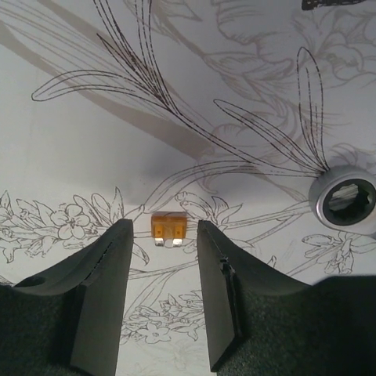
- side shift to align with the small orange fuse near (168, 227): right: 5 millimeters
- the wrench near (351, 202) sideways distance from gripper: right: 100 millimeters
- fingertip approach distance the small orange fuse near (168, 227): 9 millimeters
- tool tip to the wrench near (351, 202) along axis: 15 millimeters
